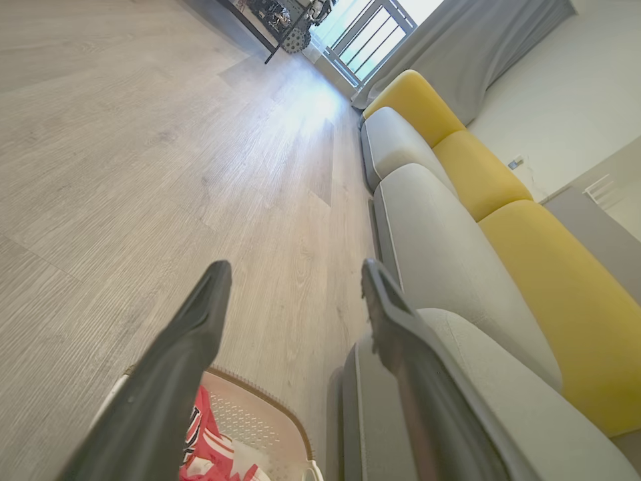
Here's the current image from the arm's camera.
Operator: Based on this photo, what's the distance between point (525,127) and point (615,152)? Use m. Format: JSON
Robot: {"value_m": 0.83}
Operator: Under 4 m from the camera, point (615,152)? Format: JSON
Robot: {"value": true}
Operator: Figure out the depth difference between point (525,127) and the closer point (187,252)
Use m. Format: JSON
Robot: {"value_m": 1.93}
